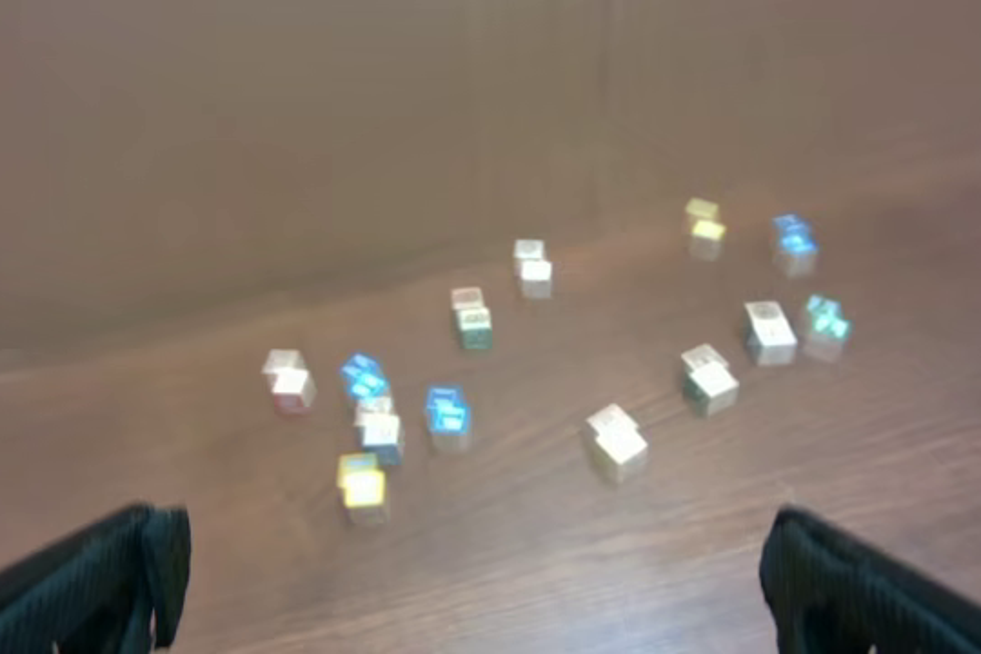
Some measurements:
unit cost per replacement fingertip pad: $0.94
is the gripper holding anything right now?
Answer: no, nothing
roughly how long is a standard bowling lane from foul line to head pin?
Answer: It's about 18.3 m (60 ft).
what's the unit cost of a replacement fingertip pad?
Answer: $0.94
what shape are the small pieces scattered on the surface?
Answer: They look like small cubes or blocks.
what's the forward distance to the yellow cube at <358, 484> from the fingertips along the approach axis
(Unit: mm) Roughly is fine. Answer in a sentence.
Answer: Depth-wise, along the approach, the yellow cube at <358, 484> lies in front of the fingers by 294 mm.
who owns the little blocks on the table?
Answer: can't tell from the photo
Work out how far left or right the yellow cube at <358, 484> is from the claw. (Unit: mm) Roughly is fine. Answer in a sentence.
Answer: The off-center distance of the yellow cube at <358, 484> from the gripper centerline is 73 mm left.
